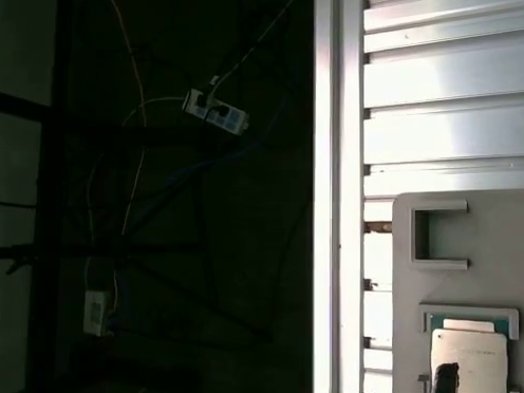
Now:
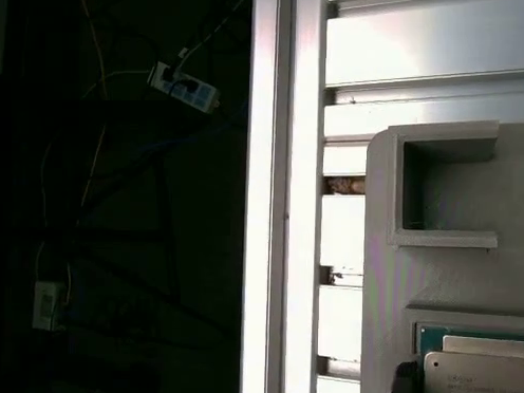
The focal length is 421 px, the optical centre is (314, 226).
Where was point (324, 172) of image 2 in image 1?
[365, 219]
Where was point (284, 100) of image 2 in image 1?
[337, 172]
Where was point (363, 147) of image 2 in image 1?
[390, 202]
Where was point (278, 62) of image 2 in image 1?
[333, 148]
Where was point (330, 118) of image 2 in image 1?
[367, 183]
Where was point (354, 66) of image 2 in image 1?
[382, 151]
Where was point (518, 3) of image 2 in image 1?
[484, 115]
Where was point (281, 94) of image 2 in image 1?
[335, 168]
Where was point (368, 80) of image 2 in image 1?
[392, 161]
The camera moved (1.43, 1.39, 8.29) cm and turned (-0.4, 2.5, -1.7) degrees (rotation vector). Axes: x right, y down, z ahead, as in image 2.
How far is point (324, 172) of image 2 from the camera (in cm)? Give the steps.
Same point in image 1: (365, 219)
Lens distortion: small
With the camera's turn undone = (365, 219) rotated by (0.4, -2.5, 1.7) degrees = (347, 217)
Shift in y = 217 - 172 = 45 px
Pixels from centre = 217 - 226 = -9 px
Depth = (focal length * move down - pixels from centre * move ahead) / shift = (421 * 1.39 - (-9) * 8.29) / 45 = (585.19 - (-74.61)) / 45 = 659.8 / 45 = 14.7 cm
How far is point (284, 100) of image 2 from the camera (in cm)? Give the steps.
Same point in image 1: (337, 172)
Lens distortion: small
With the camera's turn undone = (337, 172) rotated by (0.4, -2.5, 1.7) degrees = (320, 170)
Shift in y = 170 - 100 = 70 px
Pixels from centre = 170 - 226 = -56 px
Depth = (focal length * move down - pixels from centre * move ahead) / shift = (421 * 1.39 - (-56) * 8.29) / 70 = (585.19 - (-464.24)) / 70 = 1049.43 / 70 = 15.0 cm
